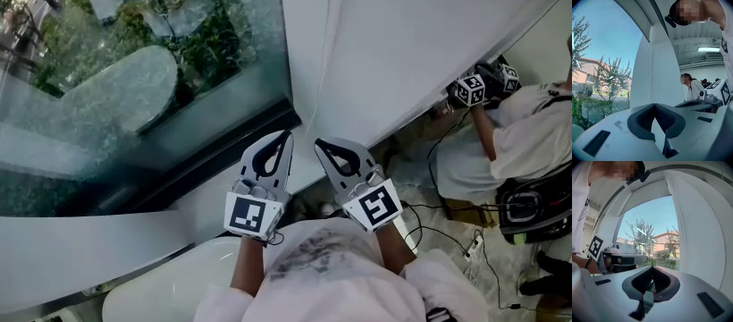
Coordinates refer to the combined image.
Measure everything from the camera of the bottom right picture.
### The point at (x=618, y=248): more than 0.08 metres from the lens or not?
Yes

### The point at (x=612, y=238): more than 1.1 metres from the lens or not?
No

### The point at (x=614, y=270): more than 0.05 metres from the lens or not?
Yes

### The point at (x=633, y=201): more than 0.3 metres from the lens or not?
Yes

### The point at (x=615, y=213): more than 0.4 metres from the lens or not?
Yes

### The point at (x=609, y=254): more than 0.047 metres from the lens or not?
Yes

